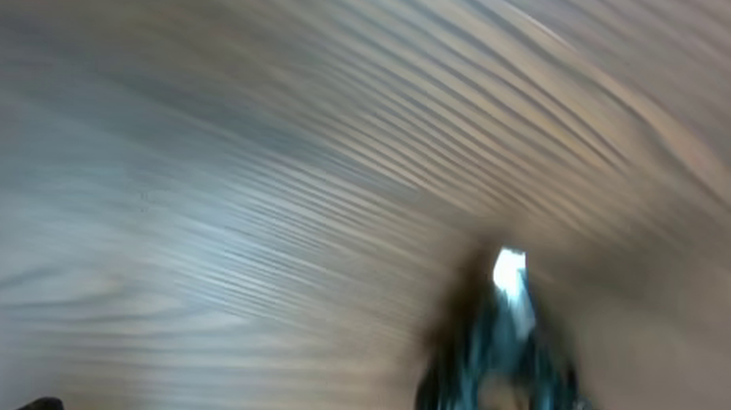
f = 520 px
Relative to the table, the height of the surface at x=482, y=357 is 15 mm.
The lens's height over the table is 177 mm.
